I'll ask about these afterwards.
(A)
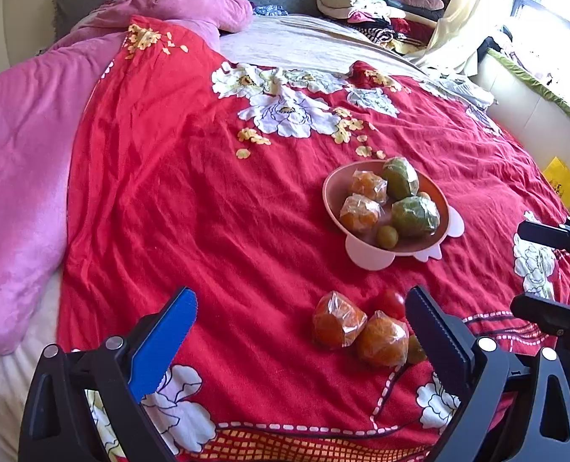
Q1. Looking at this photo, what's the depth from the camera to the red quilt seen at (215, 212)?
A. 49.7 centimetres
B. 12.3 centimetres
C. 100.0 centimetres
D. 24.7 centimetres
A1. D

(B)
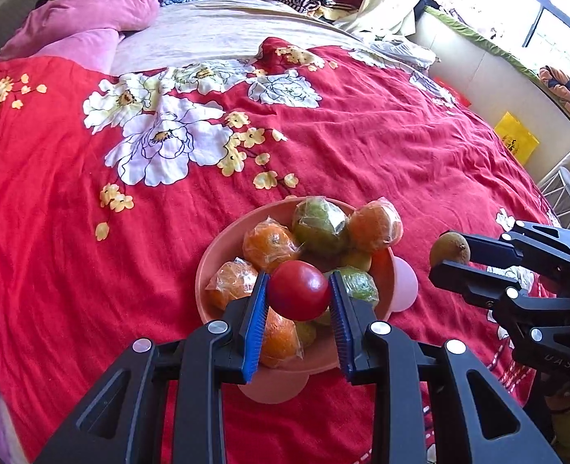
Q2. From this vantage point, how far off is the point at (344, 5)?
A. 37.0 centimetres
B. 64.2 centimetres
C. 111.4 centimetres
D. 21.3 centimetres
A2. C

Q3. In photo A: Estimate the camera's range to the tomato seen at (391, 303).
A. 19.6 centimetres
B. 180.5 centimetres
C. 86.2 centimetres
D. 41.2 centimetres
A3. A

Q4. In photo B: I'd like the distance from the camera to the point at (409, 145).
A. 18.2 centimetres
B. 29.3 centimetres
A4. B

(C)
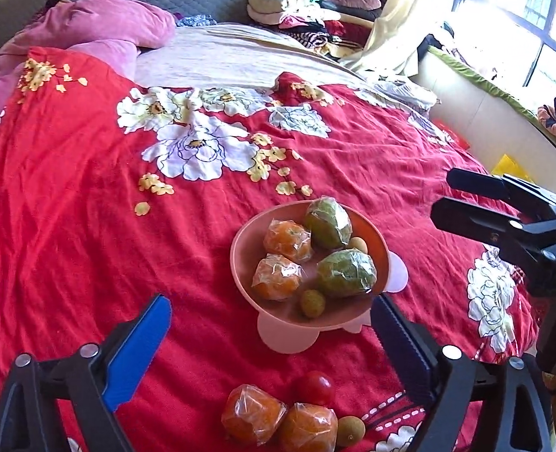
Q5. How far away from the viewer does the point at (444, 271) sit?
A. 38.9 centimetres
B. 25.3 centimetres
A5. B

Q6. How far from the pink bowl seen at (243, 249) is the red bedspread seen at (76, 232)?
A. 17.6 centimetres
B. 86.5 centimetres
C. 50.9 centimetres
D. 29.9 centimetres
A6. A

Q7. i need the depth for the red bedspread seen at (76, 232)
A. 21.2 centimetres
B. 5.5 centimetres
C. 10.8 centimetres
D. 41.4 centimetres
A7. A

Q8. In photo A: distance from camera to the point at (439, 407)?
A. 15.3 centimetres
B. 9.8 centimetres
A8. A

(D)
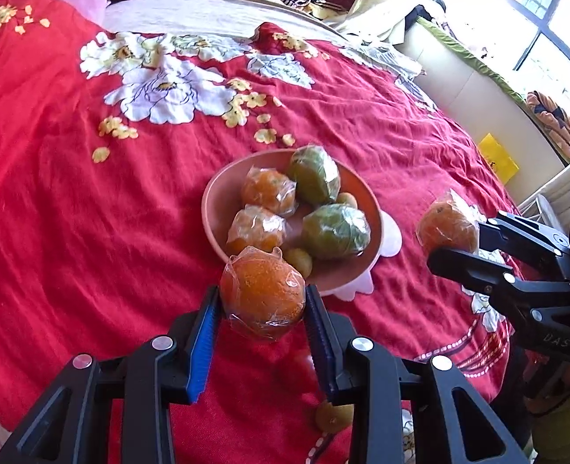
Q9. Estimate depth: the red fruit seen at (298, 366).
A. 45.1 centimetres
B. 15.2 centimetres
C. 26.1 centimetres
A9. B

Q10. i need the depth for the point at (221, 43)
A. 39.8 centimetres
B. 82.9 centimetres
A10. A

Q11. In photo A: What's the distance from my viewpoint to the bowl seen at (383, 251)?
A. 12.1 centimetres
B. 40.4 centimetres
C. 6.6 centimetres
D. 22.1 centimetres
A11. D

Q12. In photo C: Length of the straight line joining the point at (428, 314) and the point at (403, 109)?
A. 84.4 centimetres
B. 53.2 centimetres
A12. B

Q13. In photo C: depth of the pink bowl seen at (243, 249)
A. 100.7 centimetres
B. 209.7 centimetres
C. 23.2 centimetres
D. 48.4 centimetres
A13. C

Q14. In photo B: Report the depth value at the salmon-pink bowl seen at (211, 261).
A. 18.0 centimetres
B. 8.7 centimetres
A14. A

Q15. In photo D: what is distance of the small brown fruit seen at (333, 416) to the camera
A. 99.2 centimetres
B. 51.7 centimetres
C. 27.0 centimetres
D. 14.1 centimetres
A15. D

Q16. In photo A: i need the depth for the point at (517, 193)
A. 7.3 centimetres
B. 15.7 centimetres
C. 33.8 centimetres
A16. C

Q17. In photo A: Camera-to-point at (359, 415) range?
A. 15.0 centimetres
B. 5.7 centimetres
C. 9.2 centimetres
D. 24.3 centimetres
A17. A

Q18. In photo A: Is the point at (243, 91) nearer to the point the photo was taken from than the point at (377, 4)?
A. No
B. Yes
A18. B

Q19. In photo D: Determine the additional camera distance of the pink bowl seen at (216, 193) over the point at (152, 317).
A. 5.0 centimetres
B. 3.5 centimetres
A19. A

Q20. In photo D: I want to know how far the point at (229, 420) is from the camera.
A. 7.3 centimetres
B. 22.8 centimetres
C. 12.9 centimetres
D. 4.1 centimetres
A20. C

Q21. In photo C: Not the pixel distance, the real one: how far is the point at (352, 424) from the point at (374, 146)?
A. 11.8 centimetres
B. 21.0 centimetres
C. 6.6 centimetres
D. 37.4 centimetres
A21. D

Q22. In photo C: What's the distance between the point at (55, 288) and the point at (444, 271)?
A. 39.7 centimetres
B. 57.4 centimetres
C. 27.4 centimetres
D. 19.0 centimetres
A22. A

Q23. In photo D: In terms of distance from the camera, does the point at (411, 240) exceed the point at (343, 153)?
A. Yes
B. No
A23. B

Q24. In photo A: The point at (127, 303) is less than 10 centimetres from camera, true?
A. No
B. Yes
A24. A

